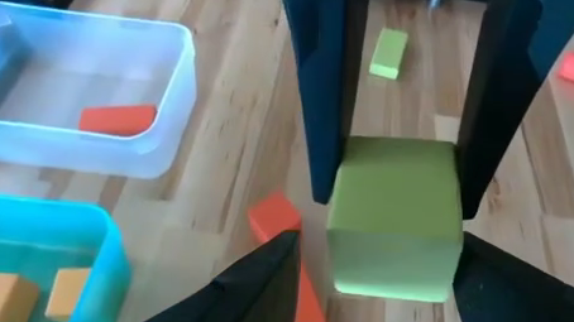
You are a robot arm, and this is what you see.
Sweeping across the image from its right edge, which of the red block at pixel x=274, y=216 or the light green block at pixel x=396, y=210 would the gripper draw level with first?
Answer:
the light green block
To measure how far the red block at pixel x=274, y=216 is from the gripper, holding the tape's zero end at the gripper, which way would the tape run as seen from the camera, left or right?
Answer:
left
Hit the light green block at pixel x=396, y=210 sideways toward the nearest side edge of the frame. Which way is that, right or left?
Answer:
right
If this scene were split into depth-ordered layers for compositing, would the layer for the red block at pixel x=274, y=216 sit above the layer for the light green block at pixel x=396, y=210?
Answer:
no
